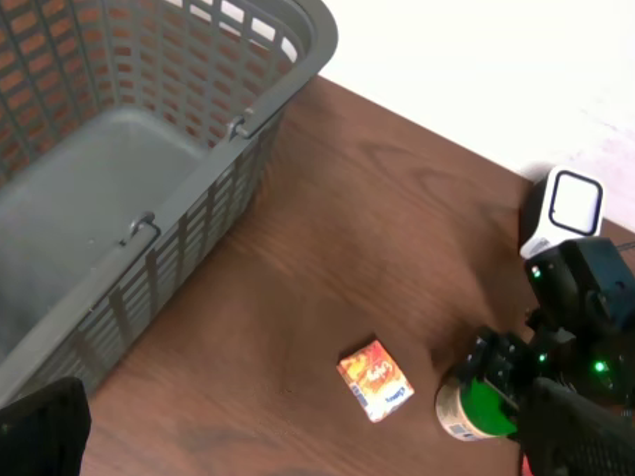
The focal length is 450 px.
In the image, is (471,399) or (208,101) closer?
(471,399)

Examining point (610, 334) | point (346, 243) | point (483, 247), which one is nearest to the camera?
point (610, 334)

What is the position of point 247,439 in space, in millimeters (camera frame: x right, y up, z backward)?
(-72, -207, -461)

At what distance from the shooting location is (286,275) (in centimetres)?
56.0

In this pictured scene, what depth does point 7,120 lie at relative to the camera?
451mm

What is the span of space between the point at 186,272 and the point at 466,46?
47.4 cm

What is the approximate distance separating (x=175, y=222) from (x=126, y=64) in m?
0.361

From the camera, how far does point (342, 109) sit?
720 millimetres

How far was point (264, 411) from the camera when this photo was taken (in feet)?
1.567

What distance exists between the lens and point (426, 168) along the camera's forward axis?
0.701 meters

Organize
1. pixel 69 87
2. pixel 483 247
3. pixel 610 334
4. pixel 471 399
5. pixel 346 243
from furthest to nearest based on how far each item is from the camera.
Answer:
pixel 483 247, pixel 346 243, pixel 69 87, pixel 471 399, pixel 610 334

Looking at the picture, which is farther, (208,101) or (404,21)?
(404,21)

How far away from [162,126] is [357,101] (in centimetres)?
31.8

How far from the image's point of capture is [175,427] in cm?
44.9

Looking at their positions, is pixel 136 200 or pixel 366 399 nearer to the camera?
pixel 366 399

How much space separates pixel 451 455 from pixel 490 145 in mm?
460

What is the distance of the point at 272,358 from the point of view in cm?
50.7

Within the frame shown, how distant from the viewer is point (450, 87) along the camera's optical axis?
0.673 metres

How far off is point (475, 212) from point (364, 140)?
0.197 meters

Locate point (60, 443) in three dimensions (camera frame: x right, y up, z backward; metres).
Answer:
(-0.049, -0.039, -0.084)

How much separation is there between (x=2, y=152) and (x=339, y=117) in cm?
45.3

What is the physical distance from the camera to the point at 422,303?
1.923 ft

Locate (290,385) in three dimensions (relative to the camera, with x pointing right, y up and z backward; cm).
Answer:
(-3.0, -16.3, -49.7)
